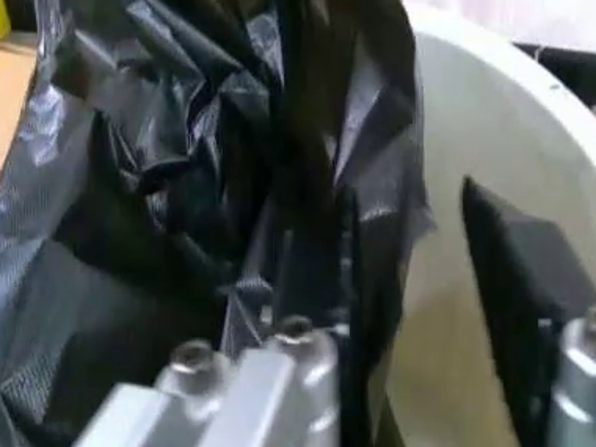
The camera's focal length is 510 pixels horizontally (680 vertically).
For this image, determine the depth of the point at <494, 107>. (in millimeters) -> about 225 mm
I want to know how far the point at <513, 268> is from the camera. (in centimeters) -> about 10.4 cm
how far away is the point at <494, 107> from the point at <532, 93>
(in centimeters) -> about 2.0 cm
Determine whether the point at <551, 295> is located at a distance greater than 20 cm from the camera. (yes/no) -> no
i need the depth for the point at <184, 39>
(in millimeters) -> about 183 mm
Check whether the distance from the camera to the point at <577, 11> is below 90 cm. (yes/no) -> yes
